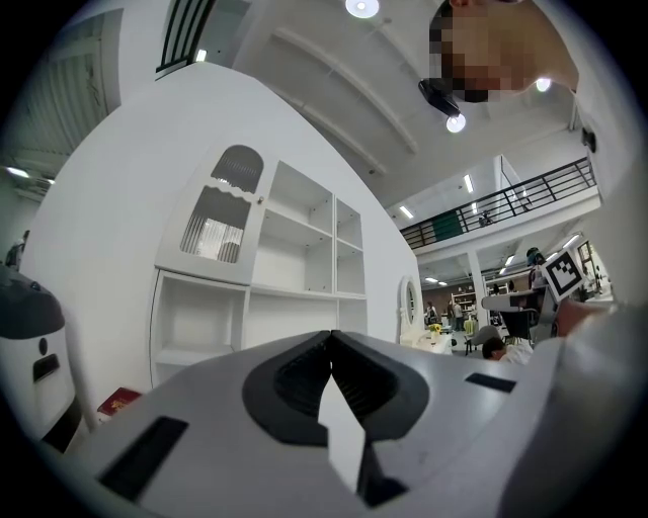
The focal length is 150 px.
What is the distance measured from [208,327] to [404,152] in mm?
6176

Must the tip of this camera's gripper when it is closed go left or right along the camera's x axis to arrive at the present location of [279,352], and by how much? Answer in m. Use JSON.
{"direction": "left", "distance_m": 0.034}

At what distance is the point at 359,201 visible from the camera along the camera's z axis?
5.425ft

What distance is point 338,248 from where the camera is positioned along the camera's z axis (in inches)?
37.94

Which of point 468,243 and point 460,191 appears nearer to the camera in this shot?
point 468,243

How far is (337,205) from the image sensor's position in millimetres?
1019

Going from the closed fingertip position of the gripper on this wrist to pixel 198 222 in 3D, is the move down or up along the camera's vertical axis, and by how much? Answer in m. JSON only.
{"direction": "up", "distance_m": 0.168}

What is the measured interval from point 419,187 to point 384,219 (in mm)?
3826

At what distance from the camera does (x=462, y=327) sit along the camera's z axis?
455.4 cm

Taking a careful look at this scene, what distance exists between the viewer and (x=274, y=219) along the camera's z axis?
66.2 centimetres

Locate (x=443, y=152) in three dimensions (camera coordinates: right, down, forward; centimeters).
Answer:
(383.3, -346.7, 362.9)

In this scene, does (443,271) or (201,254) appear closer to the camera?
(201,254)

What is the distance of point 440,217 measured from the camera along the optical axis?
3.702m

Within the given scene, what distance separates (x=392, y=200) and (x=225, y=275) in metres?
5.659

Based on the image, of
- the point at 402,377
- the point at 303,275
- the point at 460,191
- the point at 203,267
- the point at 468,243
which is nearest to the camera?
the point at 402,377

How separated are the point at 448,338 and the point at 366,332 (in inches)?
58.95

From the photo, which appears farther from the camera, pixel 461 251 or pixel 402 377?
pixel 461 251

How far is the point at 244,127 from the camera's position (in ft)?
2.877

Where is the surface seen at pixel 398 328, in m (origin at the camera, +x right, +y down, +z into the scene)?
(0.799, 0.784, 1.514)

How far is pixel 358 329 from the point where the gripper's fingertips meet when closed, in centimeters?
90.8

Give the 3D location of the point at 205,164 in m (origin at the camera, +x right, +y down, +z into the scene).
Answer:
(-0.451, -0.349, 0.423)

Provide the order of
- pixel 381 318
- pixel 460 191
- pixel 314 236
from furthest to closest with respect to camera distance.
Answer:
pixel 460 191 > pixel 381 318 > pixel 314 236

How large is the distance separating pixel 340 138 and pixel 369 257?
455.1 centimetres

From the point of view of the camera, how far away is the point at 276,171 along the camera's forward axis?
0.751 m

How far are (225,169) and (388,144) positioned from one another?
17.937 ft

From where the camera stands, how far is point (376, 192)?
527.5cm

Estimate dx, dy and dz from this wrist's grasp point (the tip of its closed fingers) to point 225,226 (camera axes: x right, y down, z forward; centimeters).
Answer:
(-34.9, -16.1, 34.2)
